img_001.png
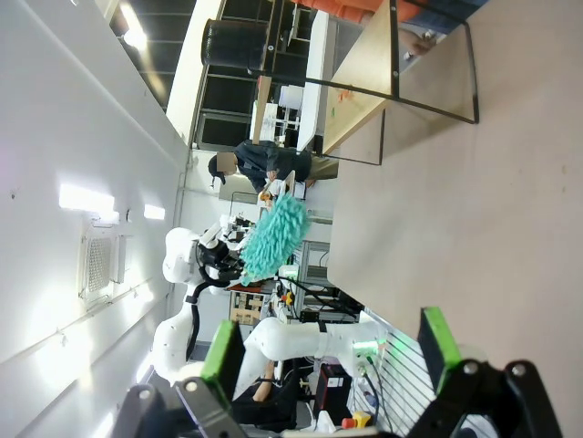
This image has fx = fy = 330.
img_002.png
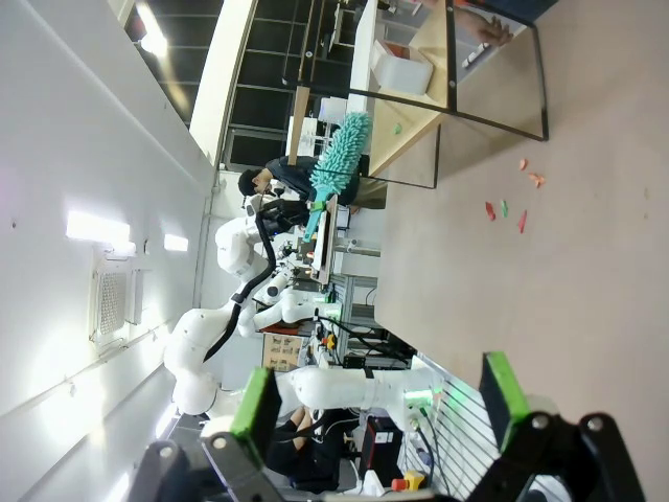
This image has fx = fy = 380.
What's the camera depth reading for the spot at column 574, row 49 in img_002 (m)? 0.37 m
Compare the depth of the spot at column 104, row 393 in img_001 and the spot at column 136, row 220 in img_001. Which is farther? the spot at column 136, row 220 in img_001
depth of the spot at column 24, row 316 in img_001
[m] 1.64 m
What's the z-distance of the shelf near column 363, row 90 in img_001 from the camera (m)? 0.42 m
